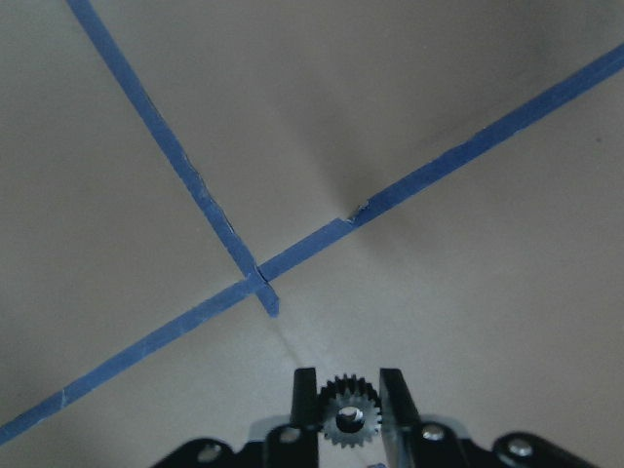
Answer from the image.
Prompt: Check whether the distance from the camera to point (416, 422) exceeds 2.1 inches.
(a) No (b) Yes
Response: b

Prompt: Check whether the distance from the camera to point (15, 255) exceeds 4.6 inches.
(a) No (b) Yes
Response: b

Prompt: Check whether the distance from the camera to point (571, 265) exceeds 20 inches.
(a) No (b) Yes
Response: a

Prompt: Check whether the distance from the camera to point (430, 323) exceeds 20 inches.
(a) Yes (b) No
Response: b

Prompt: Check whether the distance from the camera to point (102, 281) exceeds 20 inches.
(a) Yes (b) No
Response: b

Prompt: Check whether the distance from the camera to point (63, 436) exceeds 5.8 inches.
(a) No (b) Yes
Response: b

